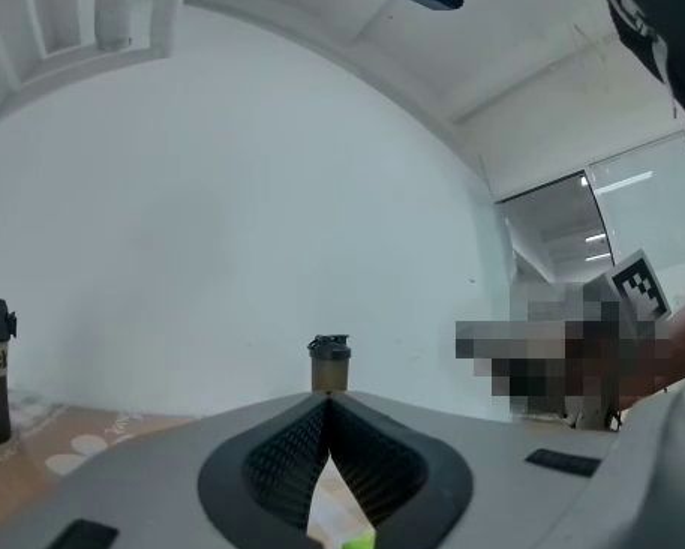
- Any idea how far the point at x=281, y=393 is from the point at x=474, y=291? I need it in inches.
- Best guess: 52.0 in.
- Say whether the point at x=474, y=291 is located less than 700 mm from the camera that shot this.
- Nope
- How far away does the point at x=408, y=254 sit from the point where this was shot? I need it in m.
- That's 1.008 m.
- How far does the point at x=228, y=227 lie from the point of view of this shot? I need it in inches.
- The depth is 22.6 in.
